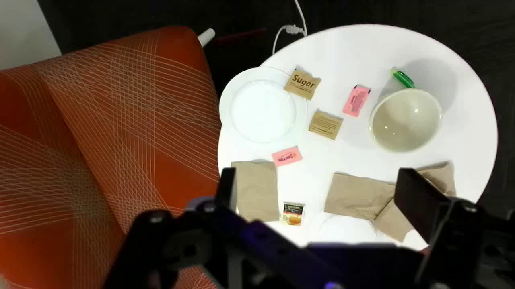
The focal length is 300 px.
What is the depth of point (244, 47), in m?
1.236
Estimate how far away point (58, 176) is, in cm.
89.7
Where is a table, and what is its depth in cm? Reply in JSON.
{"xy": [468, 161], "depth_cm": 64.8}
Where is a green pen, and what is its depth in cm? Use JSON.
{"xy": [404, 78], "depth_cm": 57.3}
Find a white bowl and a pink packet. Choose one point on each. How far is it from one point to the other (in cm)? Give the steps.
White bowl: pixel (406, 120), depth ≈ 61.2 cm
Pink packet: pixel (356, 100), depth ≈ 60.4 cm
Difference across the image ≈ 11.2 cm
Depth difference = 61.2 - 60.4 = 0.8 cm
Straight-line distance = sqrt(difference across the image^2 + depth difference^2) = sqrt(11.2^2 + 0.8^2) = 11.2 cm
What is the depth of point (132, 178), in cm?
100.1
